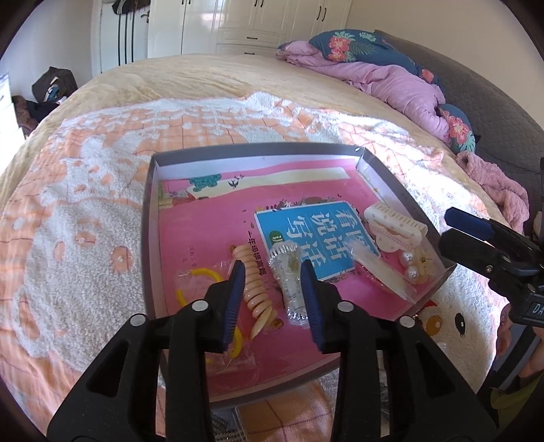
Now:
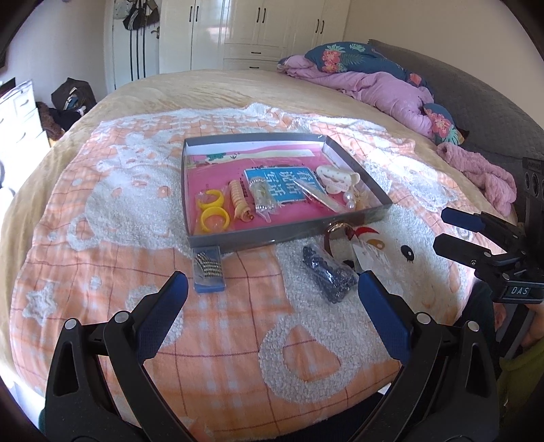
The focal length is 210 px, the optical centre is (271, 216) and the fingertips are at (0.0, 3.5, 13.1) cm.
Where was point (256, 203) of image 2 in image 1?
[288, 302]
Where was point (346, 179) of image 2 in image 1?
[414, 237]
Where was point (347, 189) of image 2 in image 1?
[410, 249]
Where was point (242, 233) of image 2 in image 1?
[275, 386]
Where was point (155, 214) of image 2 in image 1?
[111, 310]
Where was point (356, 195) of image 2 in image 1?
[423, 259]
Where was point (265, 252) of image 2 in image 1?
[305, 384]
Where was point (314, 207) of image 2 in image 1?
[368, 283]
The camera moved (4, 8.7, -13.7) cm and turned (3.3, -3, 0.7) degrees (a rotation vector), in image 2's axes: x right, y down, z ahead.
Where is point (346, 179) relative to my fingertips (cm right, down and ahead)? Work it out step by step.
In image 1: (414, 237)
Lens distortion: too large to triangulate
Estimated depth: about 30.4 cm
Right of the camera: about 11.5 cm
Down from the camera: about -5.7 cm
Offset = (right, down, depth) - fingertips = (11.5, -5.7, 30.4) - (0.0, 3.5, 13.1) = (11.5, -9.2, 17.3) cm
Between the fingers? no
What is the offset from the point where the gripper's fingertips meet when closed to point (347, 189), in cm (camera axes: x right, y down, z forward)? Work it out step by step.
In image 1: (410, 249)
Lens distortion: too large to triangulate
Estimated depth: about 31.6 cm
Right of the camera: about 12.0 cm
Down from the camera: about -4.4 cm
Offset = (right, down, depth) - fingertips = (12.0, -4.4, 31.6) - (0.0, 3.5, 13.1) = (12.0, -7.9, 18.5) cm
Between the fingers? no
